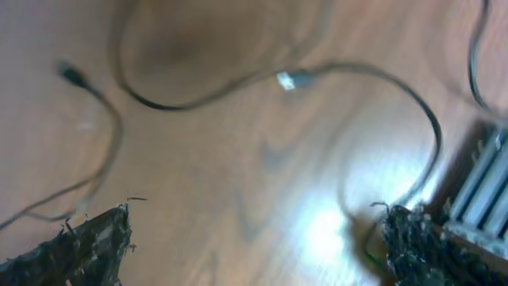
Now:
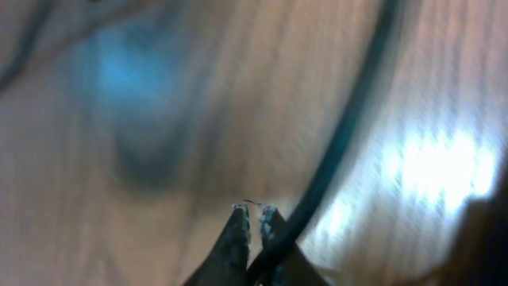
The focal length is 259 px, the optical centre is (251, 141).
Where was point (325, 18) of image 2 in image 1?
[374, 104]
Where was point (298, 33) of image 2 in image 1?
[360, 108]
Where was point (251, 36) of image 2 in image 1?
[338, 104]
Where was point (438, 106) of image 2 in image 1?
[416, 153]
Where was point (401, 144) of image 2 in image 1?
[396, 167]
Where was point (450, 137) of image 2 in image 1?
[418, 168]
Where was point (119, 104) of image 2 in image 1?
[263, 120]
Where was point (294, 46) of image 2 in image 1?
[357, 113]
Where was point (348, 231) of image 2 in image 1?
[364, 203]
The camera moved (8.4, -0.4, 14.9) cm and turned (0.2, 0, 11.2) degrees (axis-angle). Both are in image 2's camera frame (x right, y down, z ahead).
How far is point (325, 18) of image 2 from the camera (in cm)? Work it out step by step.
Same point in image 1: (374, 104)
Lens distortion: small
Corrected for the turn = (374, 104) rotated by (-0.2, 0, -11.2) degrees = (364, 82)
Disparity in y = 82 − 18 = 64 px
Pixels from centre = 82 − 141 = -59 px
Depth = (focal length × move down − pixels from centre × move ahead) / disparity = (259 × (-0.4) − (-59) × 14.9) / 64 = (-103.6 − (-879.1)) / 64 = 775.5 / 64 = 12.1 cm
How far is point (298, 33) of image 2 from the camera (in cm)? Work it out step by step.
Same point in image 1: (360, 108)
Lens distortion: small
Corrected for the turn = (360, 108) rotated by (-0.2, 0, -11.2) degrees = (352, 88)
Disparity in y = 88 − 33 = 55 px
Pixels from centre = 88 − 141 = -53 px
Depth = (focal length × move down − pixels from centre × move ahead) / disparity = (259 × (-0.4) − (-53) × 14.9) / 55 = (-103.6 − (-789.7)) / 55 = 686.1 / 55 = 12.5 cm
